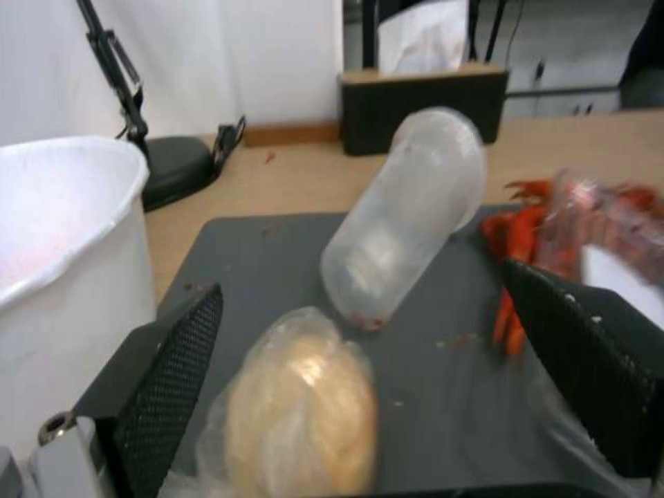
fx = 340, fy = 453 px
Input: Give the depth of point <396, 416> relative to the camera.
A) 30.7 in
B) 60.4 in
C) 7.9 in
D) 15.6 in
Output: C) 7.9 in
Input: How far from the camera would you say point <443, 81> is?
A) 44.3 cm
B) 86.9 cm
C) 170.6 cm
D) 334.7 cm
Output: A) 44.3 cm
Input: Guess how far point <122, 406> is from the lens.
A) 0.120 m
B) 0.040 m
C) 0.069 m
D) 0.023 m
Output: C) 0.069 m
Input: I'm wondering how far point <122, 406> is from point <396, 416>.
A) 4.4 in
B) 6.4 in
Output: B) 6.4 in
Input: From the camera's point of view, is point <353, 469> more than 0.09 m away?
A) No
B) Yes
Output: B) Yes
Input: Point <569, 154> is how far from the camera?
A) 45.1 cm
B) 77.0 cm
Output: A) 45.1 cm
